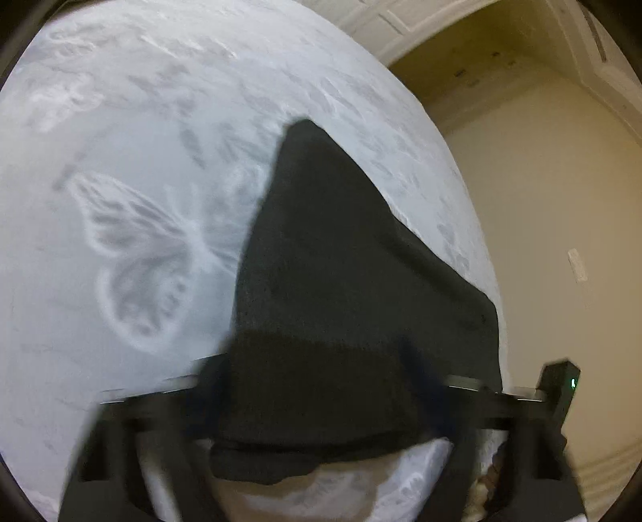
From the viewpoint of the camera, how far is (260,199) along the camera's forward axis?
14.9 cm

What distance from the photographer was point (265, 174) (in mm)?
160

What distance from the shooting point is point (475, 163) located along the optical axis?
6.103ft

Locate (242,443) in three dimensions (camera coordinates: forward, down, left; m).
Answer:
(0.078, 0.070, 0.032)

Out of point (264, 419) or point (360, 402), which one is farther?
point (360, 402)

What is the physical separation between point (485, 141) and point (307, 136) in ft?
8.263

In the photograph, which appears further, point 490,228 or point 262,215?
point 490,228

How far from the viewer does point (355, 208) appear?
20.0 centimetres

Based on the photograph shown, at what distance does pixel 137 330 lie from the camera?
0.081 metres

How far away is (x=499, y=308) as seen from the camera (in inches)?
22.41

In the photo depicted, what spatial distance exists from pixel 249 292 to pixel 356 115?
1.091 feet

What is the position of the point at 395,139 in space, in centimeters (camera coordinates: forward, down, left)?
(39.8, -23.7, -13.2)

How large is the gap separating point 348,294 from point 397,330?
0.168 feet

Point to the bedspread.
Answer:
[120, 160]

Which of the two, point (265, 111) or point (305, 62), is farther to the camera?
point (305, 62)

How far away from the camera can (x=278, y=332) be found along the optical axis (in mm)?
113

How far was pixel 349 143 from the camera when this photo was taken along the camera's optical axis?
263 mm

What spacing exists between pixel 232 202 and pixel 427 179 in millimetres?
415
